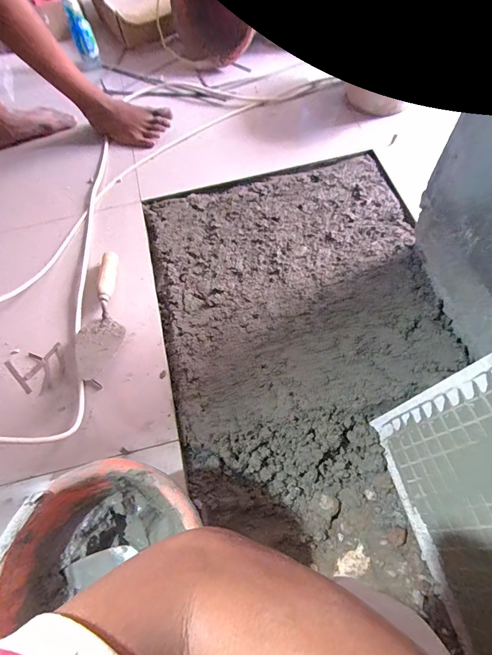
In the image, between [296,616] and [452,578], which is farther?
[452,578]

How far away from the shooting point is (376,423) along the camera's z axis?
612 millimetres

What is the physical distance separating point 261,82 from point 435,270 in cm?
71.2

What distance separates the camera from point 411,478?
54.2cm

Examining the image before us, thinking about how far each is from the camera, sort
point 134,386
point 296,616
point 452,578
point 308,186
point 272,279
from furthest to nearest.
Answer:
point 308,186, point 272,279, point 134,386, point 452,578, point 296,616

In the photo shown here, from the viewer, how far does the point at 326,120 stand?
3.041 ft

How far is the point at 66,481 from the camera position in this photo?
41.9cm

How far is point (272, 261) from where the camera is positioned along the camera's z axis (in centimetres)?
76.7

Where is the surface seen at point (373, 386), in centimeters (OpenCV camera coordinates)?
(23.1, 10.9, 62.9)

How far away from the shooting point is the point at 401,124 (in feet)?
2.92

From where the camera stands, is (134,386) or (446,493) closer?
(446,493)

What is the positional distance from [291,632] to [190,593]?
5.3 cm

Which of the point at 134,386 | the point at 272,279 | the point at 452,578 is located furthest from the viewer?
the point at 272,279

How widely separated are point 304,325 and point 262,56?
807 mm

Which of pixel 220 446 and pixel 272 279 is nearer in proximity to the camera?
pixel 220 446

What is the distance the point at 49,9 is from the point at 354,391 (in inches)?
54.26

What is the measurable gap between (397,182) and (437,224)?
0.26 meters

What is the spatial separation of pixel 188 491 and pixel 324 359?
33.5 cm

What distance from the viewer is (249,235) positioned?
79.9 cm

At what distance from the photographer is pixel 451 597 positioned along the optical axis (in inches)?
18.71

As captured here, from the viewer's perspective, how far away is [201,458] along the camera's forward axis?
589 mm

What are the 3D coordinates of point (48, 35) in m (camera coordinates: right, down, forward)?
(-0.396, -0.583, 0.743)

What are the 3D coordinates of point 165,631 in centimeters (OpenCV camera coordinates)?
(-3.9, 14.7, 15.8)
